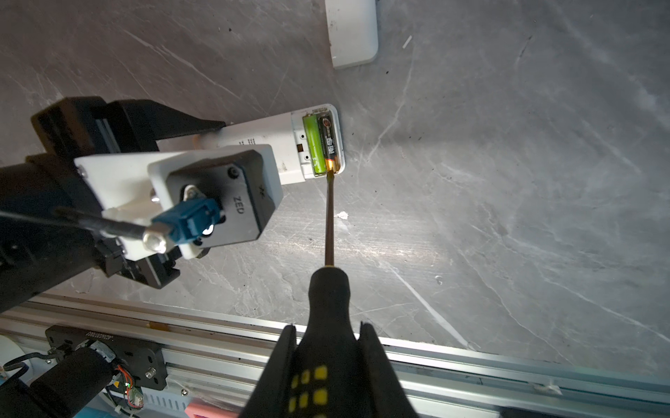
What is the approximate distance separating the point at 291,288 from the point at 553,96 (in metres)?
0.261

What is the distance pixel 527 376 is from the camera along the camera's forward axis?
22.9cm

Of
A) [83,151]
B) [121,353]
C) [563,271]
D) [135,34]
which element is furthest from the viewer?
[121,353]

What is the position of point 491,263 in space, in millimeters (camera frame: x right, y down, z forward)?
(139, 49, 198)

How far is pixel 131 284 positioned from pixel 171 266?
21.2 centimetres

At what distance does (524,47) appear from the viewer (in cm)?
15.8

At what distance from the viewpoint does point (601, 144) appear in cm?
16.3

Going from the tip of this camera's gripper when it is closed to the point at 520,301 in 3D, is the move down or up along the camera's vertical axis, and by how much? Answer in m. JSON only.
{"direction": "down", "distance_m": 0.029}

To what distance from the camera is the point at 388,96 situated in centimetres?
18.3

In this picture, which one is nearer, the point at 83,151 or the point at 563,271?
the point at 83,151

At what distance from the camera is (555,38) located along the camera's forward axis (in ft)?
0.503

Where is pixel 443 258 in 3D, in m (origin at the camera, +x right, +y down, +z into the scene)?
(0.102, 0.046, 0.206)

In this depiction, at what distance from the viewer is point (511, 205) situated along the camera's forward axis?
0.604 feet

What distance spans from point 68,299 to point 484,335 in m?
0.543

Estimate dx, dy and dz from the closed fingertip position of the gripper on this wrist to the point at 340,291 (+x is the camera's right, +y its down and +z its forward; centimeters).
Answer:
(0.6, -1.8, -0.2)

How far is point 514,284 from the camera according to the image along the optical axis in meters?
0.198

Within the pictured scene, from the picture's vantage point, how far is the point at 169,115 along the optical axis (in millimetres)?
147

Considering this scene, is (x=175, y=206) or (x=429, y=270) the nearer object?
(x=175, y=206)

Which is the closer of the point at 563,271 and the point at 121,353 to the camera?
the point at 563,271

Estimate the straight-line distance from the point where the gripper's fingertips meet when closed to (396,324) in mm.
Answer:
167

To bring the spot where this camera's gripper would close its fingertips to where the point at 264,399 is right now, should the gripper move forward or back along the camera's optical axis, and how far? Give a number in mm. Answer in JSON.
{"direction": "back", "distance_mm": 34}

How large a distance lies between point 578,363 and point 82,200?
1.223 feet

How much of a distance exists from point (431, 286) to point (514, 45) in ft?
0.601

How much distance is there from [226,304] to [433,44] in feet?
1.011

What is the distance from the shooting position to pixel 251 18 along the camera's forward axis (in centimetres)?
18.9

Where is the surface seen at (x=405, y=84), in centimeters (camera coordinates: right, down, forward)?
(6.0, -8.4, 17.8)

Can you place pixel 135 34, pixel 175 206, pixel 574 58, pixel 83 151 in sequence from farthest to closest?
pixel 135 34
pixel 574 58
pixel 83 151
pixel 175 206
